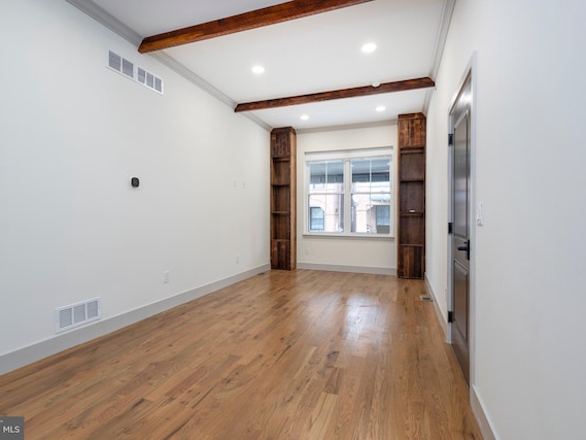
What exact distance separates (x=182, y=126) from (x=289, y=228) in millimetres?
3175

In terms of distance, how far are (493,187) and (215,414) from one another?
6.45 feet

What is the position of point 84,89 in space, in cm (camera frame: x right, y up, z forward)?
(-189, 119, 265)

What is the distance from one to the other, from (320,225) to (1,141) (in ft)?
17.6

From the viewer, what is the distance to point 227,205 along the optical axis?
4.90m

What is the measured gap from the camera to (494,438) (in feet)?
4.80

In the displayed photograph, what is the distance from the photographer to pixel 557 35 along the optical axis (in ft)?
3.10

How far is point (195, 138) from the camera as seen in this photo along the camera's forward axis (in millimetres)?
4123

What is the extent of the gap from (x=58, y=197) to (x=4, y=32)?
1225 mm

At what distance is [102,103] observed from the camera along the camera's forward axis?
2808mm

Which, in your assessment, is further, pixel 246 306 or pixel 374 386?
pixel 246 306

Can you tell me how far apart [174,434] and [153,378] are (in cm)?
64

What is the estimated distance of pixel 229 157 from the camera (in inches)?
196

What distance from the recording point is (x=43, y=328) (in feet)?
7.64

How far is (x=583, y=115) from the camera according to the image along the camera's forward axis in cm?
82

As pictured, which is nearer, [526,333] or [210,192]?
[526,333]

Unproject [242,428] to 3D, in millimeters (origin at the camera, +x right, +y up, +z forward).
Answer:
(-278, -1134, 1623)

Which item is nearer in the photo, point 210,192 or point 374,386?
point 374,386

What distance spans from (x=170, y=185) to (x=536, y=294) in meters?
3.57

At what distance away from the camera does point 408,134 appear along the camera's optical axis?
556 cm

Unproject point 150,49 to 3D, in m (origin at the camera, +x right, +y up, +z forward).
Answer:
(-1.54, 1.83, 3.17)

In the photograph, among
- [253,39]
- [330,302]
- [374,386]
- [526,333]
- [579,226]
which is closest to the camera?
[579,226]

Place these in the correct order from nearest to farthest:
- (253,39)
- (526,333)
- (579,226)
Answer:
(579,226) < (526,333) < (253,39)
